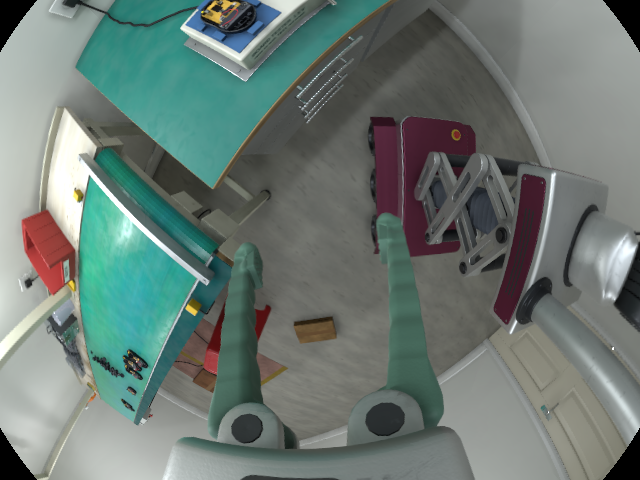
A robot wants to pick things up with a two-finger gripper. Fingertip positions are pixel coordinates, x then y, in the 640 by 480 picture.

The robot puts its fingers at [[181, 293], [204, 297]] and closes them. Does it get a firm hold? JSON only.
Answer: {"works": false, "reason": "slips"}

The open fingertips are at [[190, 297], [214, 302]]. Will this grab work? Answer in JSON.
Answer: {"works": false, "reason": "slips"}

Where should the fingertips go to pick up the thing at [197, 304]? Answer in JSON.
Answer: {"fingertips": [[182, 302], [209, 305]]}

